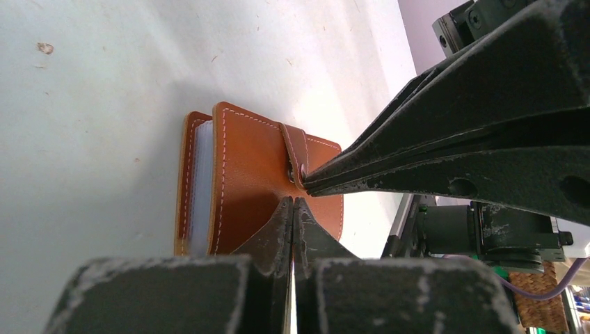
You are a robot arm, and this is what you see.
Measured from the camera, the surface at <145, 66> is 12.8 centimetres away.
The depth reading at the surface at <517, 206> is 8.2 centimetres.
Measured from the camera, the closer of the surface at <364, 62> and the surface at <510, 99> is the surface at <510, 99>.
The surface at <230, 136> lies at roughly 12.4 centimetres from the camera.
